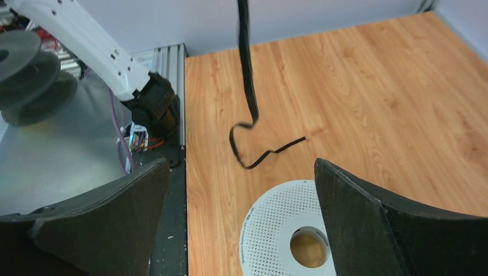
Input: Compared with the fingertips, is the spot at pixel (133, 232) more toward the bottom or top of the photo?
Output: bottom
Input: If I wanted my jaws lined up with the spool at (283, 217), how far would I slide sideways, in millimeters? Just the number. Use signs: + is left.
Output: -69
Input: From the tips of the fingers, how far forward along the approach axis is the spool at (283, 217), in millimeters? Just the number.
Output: 62
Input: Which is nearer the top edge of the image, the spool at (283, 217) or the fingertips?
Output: the fingertips
